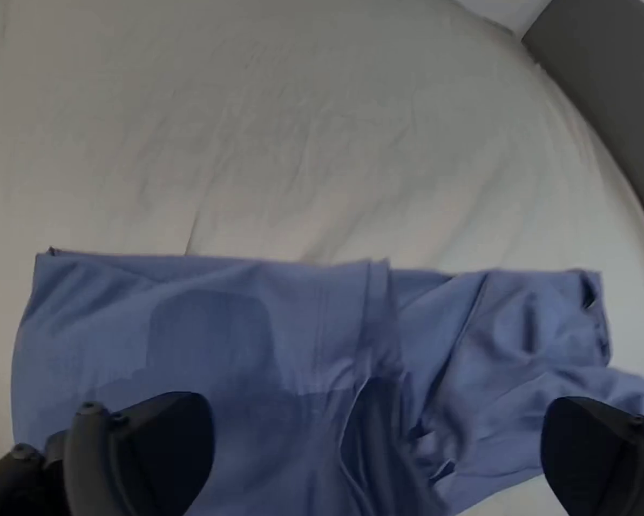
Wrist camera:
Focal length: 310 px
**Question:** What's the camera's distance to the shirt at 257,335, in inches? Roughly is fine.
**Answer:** The shirt at 257,335 sits about 6 inches away.

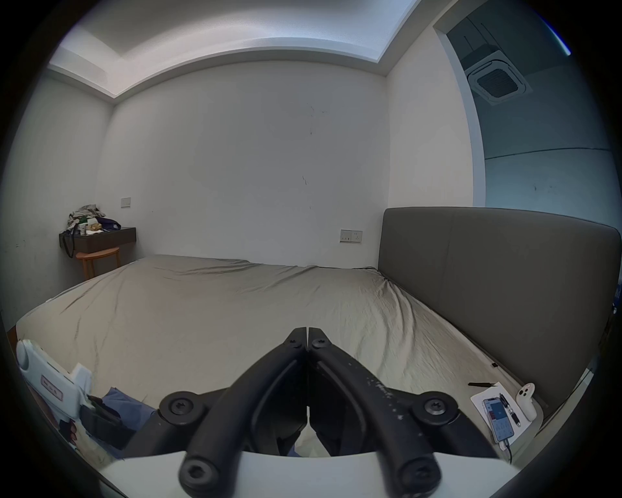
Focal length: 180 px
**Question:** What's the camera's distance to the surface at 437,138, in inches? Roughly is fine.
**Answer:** The surface at 437,138 sits about 29 inches away.

